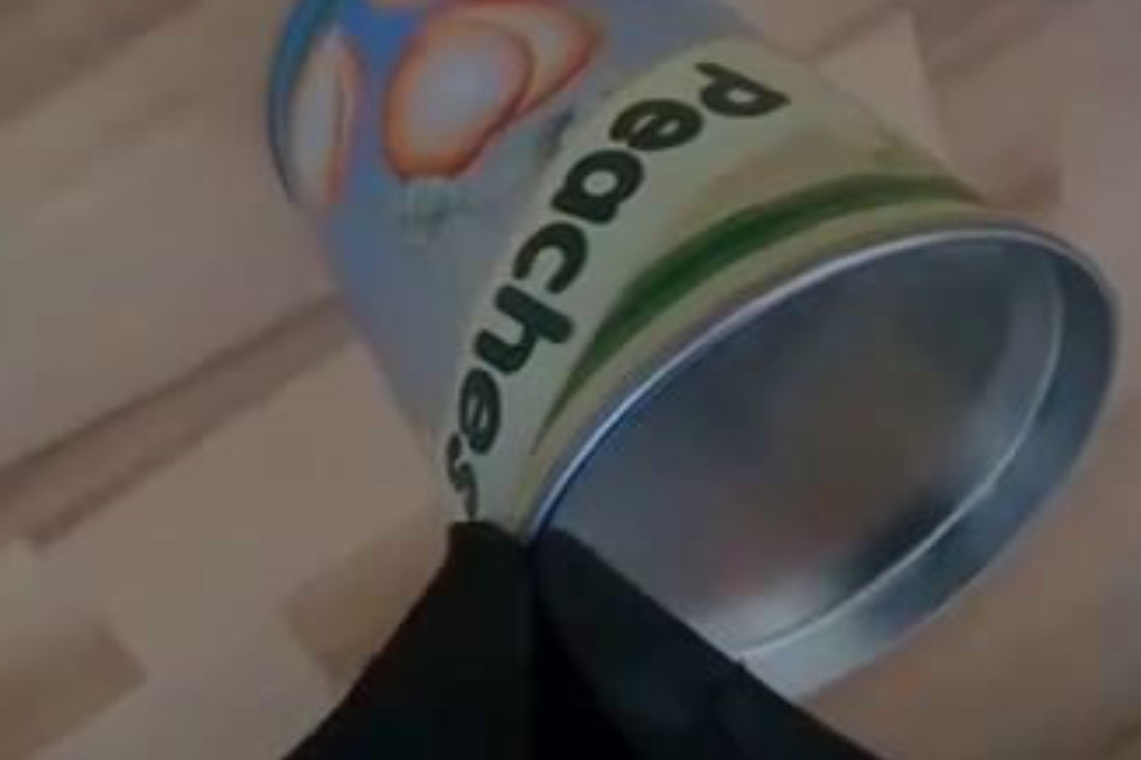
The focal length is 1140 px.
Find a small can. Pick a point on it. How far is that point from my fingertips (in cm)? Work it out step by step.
Where the fingertips would meet: at (539, 594), depth ≈ 11.0 cm
Small can: at (789, 467), depth ≈ 13.6 cm
Ahead = object depth − fingertip depth = 13.6 − 11.0 = 2.6 cm
Right of the fingertips ≈ 3.3 cm
Down from the fingertips ≈ -1.0 cm
Straight-line distance = √(ahead² + right² + down²) = √(2.6² + 3.3² + (-1.0)²) = 4.3 cm
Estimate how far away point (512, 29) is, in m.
0.138
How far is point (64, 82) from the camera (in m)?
0.189
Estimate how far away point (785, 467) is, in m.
0.136
